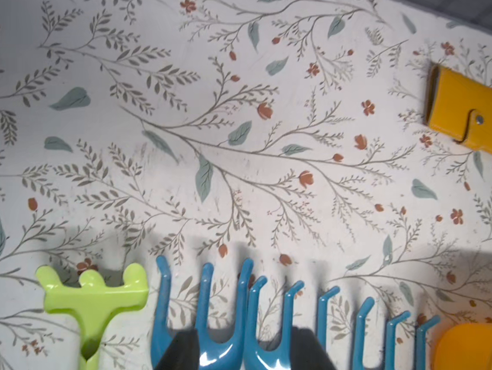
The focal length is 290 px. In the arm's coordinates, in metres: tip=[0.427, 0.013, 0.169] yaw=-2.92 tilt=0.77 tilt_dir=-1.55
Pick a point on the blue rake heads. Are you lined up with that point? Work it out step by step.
Blue rake heads: at (269, 364)
Going straight down, the gripper lands at: (204, 299)
Error right in the picture ≈ 0.054 m
Error up in the picture ≈ -0.047 m
Picture right, in the arm's axes = (cos(yaw), sin(yaw)) = (cos(-2.92), sin(-2.92)) = (-0.976, -0.220)
Picture up, in the arm's axes = (-sin(yaw), cos(yaw)) = (0.220, -0.976)
Move = error right × picture right + error up × picture up = 0.054 × (-0.976, -0.220) + (-0.047) × (0.220, -0.976) = (-0.063, 0.034) m
Target = tip + move = (0.427, 0.013) + (-0.063, 0.034) = (0.364, 0.047) m
Distance to move = √((-0.063)² + 0.034²) = 0.072 m
Lined up (within 0.02 m)? 0.072 ≥ 0.02, so no
